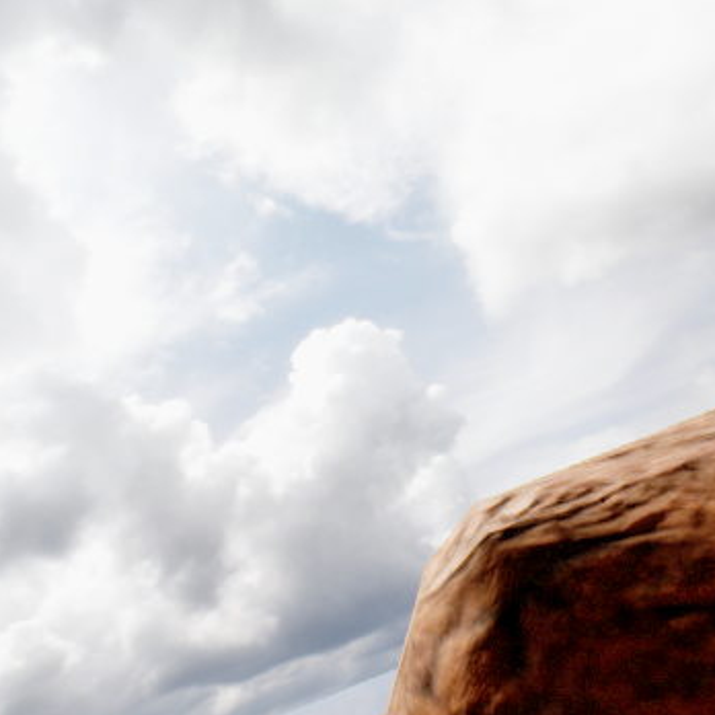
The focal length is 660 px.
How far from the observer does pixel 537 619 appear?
14.0 feet

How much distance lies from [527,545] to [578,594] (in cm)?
50

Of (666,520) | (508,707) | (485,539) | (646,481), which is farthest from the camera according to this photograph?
(646,481)

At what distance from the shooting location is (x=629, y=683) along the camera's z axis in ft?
12.5

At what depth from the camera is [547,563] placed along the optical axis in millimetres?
4452

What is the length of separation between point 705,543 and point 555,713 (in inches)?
57.2

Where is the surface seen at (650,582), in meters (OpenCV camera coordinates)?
(1.81, 1.41, 4.15)

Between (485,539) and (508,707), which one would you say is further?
(485,539)

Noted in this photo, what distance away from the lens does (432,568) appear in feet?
19.4

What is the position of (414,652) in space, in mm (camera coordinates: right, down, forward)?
(405, 2201, 4893)

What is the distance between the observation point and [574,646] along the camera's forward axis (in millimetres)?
4062

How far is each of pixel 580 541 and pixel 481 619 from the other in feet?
2.83

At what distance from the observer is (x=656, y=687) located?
147 inches

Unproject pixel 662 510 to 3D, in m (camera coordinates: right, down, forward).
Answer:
(2.20, 1.12, 4.83)

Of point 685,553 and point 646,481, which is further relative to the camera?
point 646,481

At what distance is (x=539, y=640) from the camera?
164 inches

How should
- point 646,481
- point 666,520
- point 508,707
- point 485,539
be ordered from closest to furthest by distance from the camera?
point 508,707, point 666,520, point 485,539, point 646,481

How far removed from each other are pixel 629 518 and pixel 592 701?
1.39m

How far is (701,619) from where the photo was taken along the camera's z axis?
3868mm

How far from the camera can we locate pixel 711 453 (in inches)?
228

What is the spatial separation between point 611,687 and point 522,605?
0.69 m

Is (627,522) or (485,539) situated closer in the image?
(627,522)

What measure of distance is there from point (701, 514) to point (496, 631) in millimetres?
1684
